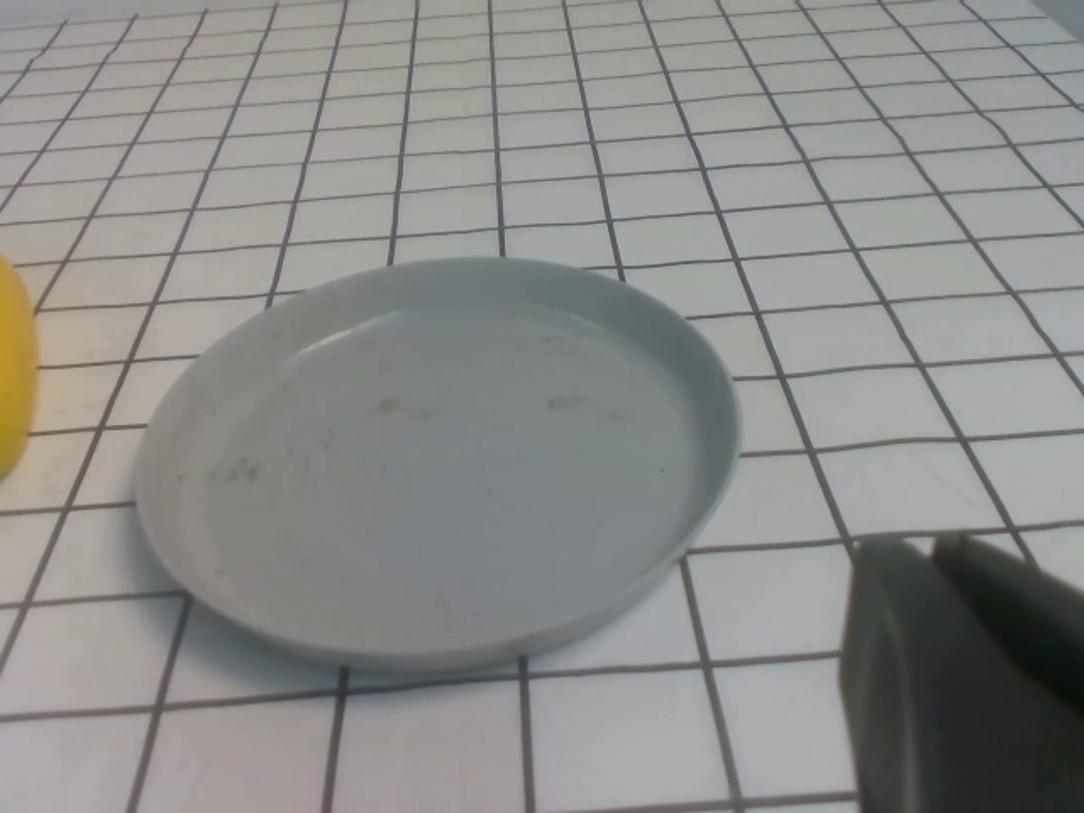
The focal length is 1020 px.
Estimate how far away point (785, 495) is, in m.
0.32
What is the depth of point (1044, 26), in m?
0.60
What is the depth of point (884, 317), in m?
0.39
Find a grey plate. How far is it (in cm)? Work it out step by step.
Pixel: (432, 447)
Endpoints: (136, 464), (734, 464)
Apparent size = 734 - 136 = 598 px
Real size ≈ 18.5 cm
Depth = focal length · real size / apparent size = 1020 · 18.5 / 598 = 31.6 cm
